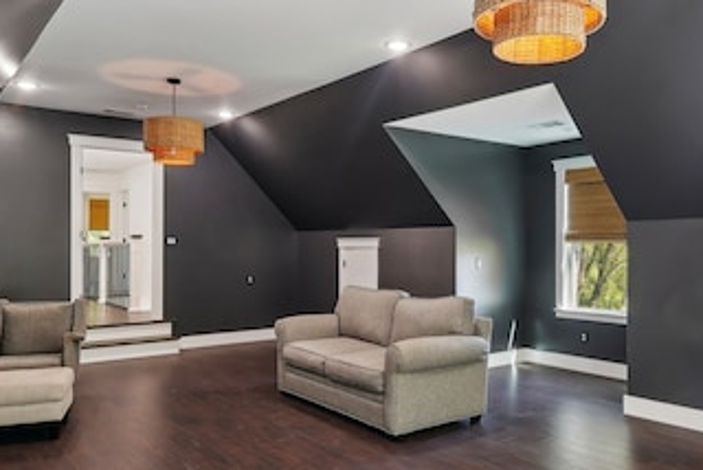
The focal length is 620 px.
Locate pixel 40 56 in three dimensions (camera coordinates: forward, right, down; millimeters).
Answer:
(5352, -2480, -1451)

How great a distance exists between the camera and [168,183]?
8.19 m

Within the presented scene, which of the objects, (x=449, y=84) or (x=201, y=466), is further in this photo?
(x=449, y=84)

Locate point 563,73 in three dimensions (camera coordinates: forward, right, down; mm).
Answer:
(4150, 1466, -1107)

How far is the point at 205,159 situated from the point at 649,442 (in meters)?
6.36

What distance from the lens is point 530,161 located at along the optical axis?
6.96 metres

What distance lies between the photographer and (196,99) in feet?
22.5

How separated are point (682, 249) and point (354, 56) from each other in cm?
300

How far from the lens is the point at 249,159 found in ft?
27.4

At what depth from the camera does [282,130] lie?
7.24m

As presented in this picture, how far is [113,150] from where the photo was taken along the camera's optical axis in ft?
25.5

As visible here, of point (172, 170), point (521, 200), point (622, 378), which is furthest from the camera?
point (172, 170)

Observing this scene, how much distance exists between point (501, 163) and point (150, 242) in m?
4.68

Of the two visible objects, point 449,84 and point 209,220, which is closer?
point 449,84

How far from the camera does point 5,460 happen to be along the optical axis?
4.05 metres

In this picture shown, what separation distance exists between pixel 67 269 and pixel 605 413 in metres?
5.91

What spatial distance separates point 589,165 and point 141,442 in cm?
484

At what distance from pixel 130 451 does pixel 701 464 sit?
3589 mm

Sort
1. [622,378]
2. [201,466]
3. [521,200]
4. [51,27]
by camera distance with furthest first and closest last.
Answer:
1. [521,200]
2. [622,378]
3. [51,27]
4. [201,466]

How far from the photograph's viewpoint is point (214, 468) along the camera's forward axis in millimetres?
3787

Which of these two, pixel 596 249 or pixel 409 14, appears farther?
pixel 596 249

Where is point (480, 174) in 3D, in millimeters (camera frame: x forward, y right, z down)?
(6687, 1428, -659)

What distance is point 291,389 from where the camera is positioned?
5424mm
